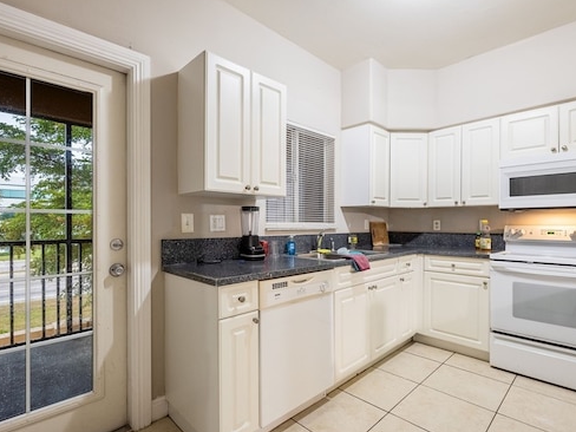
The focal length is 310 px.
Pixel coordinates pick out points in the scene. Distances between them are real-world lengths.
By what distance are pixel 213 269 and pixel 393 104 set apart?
261 centimetres

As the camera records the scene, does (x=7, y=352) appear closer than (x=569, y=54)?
Yes

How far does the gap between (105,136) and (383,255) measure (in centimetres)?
212

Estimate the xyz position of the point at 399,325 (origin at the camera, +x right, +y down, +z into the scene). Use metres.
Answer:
(0.98, 0.96, 2.67)

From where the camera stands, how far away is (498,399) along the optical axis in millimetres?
2003

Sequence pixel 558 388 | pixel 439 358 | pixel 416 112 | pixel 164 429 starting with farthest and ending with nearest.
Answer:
pixel 416 112, pixel 439 358, pixel 558 388, pixel 164 429

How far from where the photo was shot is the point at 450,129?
10.2 feet

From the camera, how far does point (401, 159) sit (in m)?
3.28

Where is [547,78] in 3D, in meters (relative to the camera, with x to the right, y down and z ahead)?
(2.16, -1.14, 2.59)

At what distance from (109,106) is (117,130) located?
13cm

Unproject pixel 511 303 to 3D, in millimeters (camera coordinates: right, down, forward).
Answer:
(1744, 687, 2384)

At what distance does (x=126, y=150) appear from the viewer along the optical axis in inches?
70.7

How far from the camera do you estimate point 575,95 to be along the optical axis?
245 cm

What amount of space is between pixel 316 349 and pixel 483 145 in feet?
8.05

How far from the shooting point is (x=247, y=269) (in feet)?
5.65

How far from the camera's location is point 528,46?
268cm

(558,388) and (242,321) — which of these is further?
(558,388)

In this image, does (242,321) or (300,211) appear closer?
(242,321)

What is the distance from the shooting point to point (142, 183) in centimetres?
176

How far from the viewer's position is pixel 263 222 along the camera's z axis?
8.06ft

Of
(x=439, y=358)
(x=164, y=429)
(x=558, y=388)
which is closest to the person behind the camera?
(x=164, y=429)

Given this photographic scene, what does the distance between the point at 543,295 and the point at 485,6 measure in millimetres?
2153

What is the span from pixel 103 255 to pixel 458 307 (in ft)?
9.12
